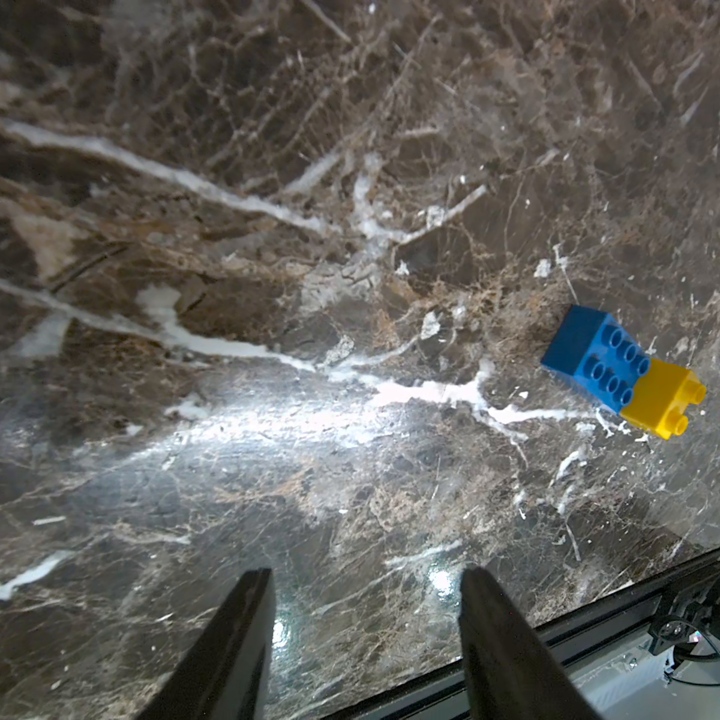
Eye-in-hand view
Is the claim 'the blue brick at x=591, y=352 is nearer the camera than the marble' false?
Options: no | yes
yes
If you stuck a marker halfway between the marble and the blue brick at x=591, y=352, which side of the marker would the blue brick at x=591, y=352 be on, left or right?
Options: right | left
right
Which way does the smaller yellow brick at x=663, y=398 slide in the picture if it's pulled toward the marble, right or left?
Options: left | right
left
To focus on the marble instead of the blue brick at x=591, y=352, should a photographer set the lens farther or nearer?
Options: farther | nearer
nearer
